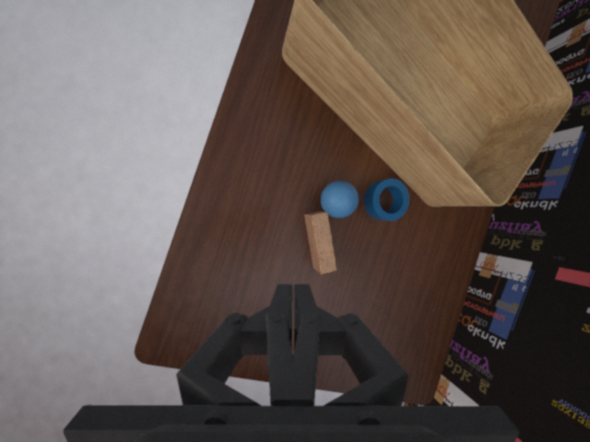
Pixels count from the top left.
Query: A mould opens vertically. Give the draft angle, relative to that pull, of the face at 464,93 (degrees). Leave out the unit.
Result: 89
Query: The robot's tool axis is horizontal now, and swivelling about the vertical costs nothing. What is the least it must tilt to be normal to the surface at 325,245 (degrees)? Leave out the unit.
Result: 90
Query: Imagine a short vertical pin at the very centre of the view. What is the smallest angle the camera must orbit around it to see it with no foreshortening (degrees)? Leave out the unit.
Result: 76
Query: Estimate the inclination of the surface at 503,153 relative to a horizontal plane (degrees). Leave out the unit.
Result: 90
